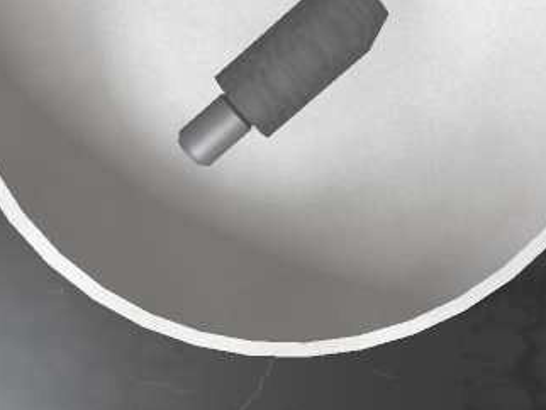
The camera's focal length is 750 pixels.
Prompt: What's the depth of the plug at [287, 66] in this frame (cm)? No need to be exact. Say it as you would aloud.
Response: Fourteen centimetres.

Prompt: Can you measure the surface at [460, 229] to the surface at [100, 156] (cm)? No need to be exact. Say it as you would aloud.
Response: Seven centimetres.

Prompt: Tell me the distance between the camera and the surface at [275, 185]. I need it in cm. No need to be exact. Say it as you would aloud.
Response: Sixteen centimetres.

Prompt: Determine whether the surface at [100, 156] is positioned at a distance of less than 30 centimetres from the camera.
Response: Yes.

Prompt: What's the depth of the surface at [438, 104] in this frame (cm)? No need to be exact. Say it as you would aloud.
Response: Sixteen centimetres.

Prompt: What's the camera's distance to the surface at [460, 229] (cm)? No need to be exact. Say it as you would aloud.
Response: Fifteen centimetres.

Prompt: How far away does the surface at [387, 392] sit from the point where this was shot (cm)? No need to be exact. Say it as you would aloud.
Response: Nineteen centimetres.

Prompt: How far back from the lens is the surface at [350, 178] (cm)? No need to be exact. Say it as you would aloud.
Response: Sixteen centimetres.

